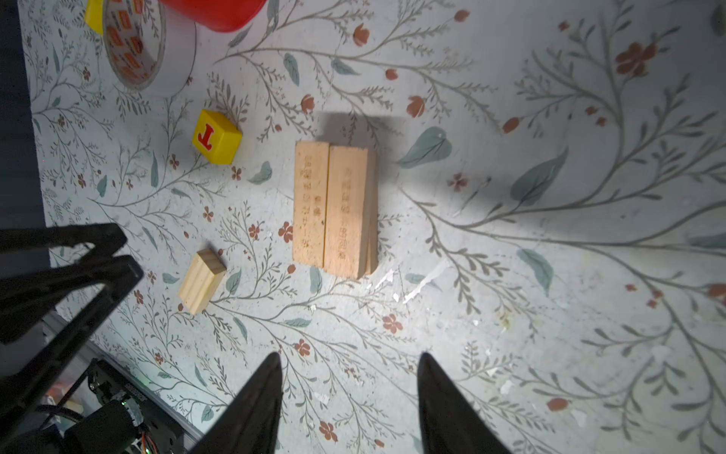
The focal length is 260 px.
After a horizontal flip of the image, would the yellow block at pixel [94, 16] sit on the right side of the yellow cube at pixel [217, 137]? yes
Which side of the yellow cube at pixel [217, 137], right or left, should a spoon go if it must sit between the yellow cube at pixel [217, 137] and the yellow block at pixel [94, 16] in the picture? left
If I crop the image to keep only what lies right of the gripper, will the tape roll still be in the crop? no
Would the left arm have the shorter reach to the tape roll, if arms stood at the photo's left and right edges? yes
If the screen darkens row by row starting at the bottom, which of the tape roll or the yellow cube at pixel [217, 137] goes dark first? the yellow cube
